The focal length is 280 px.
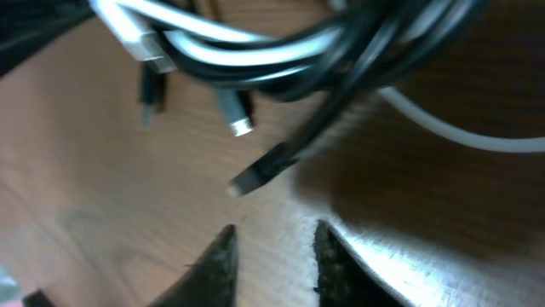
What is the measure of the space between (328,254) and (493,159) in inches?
2.18

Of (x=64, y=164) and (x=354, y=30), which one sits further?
(x=64, y=164)

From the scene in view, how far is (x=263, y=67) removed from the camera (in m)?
0.076

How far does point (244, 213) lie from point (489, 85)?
0.110m

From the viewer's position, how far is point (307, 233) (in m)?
0.121

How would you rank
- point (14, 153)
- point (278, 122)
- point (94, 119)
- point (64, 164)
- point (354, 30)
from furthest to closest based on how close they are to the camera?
point (14, 153)
point (64, 164)
point (94, 119)
point (278, 122)
point (354, 30)

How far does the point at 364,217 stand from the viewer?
0.344 ft

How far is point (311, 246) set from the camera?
0.399ft

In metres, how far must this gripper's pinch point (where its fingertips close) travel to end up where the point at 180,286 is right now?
0.038

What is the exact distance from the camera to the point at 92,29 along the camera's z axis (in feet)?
0.615

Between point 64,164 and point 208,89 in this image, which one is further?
point 64,164

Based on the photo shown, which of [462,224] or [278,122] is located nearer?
[462,224]

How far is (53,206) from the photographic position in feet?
1.007

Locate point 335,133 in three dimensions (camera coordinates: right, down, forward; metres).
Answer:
(0.025, -0.007, 0.105)

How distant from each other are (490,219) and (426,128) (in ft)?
0.108

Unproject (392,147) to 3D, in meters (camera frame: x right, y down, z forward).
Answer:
(0.042, -0.001, 0.094)

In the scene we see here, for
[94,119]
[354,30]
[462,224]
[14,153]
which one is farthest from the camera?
[14,153]

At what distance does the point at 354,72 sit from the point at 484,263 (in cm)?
7.4

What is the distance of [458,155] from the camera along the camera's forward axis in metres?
0.084

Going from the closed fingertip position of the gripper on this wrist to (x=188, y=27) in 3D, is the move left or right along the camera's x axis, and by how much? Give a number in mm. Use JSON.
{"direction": "left", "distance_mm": 25}

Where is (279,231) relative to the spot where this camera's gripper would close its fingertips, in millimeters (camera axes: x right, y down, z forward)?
(5, 2, 35)

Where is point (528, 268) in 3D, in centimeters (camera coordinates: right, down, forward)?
(7.5, 3.4, 8.0)

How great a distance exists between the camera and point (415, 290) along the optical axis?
0.326ft

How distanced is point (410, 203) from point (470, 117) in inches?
1.29

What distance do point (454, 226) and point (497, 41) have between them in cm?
5.6

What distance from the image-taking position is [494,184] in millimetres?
80

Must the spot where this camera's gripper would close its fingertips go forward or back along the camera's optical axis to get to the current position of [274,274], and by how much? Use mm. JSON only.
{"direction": "forward", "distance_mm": 42}
